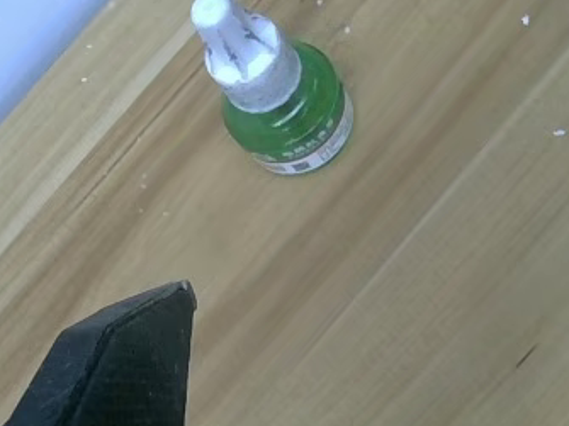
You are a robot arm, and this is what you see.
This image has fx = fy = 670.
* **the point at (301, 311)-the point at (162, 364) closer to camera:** the point at (162, 364)
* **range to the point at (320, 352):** 25.1 cm
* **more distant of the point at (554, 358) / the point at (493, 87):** the point at (493, 87)
